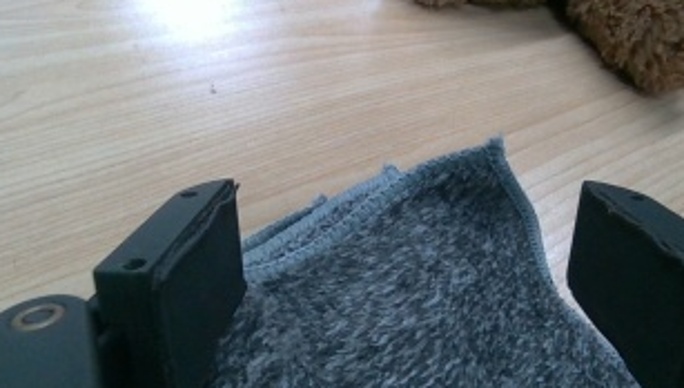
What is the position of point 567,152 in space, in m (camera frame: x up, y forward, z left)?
(0.020, 0.225, -0.107)

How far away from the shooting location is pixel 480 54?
0.271 meters

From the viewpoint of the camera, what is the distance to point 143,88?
0.736 ft

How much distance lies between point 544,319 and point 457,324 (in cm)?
3.3

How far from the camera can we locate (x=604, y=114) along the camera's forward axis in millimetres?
246

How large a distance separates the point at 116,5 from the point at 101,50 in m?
0.039

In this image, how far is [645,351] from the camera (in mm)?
78

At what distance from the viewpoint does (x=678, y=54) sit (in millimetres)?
240

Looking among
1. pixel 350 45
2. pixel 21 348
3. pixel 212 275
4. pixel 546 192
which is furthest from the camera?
pixel 350 45

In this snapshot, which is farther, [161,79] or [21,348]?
[161,79]

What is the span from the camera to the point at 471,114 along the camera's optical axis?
236 mm

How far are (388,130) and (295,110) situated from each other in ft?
0.143

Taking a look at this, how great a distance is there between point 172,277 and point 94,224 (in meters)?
0.118

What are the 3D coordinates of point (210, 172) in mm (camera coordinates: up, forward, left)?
(8, 196, 52)

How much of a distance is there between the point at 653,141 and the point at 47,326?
0.868ft

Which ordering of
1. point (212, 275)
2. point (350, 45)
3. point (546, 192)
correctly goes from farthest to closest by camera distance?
point (350, 45), point (546, 192), point (212, 275)

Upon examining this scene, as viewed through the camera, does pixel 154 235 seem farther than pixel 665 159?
No

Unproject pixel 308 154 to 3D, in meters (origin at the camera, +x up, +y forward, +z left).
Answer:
(0.016, 0.207, 0.014)

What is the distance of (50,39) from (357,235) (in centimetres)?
18.4

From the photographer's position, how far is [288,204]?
0.621 feet

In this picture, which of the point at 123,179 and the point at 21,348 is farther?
the point at 123,179

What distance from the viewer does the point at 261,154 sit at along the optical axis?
0.205 meters

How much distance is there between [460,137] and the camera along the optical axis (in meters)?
0.224
